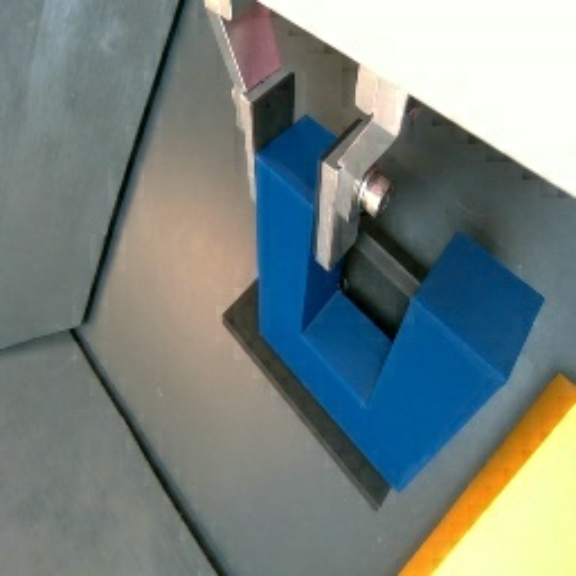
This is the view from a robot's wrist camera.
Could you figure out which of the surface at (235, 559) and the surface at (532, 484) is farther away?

The surface at (235, 559).

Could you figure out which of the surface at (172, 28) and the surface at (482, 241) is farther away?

The surface at (172, 28).

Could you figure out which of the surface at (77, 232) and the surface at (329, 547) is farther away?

The surface at (77, 232).

